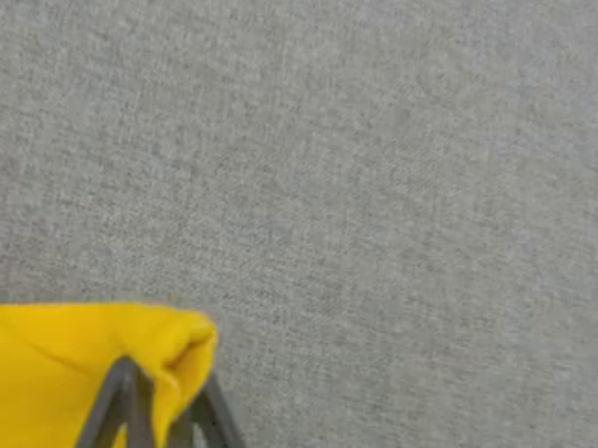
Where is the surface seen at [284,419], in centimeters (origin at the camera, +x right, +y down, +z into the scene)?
(-0.3, 3.8, 14.6)

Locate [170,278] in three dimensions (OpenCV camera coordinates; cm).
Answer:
(-2.5, 1.1, 14.3)

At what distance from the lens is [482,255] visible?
7.35 inches

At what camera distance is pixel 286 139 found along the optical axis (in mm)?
168

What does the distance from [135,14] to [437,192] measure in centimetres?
8.0

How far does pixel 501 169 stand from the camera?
0.654ft

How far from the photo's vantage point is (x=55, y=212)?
0.135m

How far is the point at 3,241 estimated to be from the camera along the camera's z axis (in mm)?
129

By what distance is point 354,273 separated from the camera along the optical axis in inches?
6.52

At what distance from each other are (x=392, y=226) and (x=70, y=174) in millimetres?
73

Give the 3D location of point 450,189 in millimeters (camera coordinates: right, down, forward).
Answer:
(35, -8, 188)

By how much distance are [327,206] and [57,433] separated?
7.8 cm

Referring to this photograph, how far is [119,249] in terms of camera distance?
13.9 cm

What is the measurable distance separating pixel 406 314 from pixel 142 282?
0.061 metres

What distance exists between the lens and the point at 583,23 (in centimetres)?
24.0

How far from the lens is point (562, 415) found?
0.184 metres
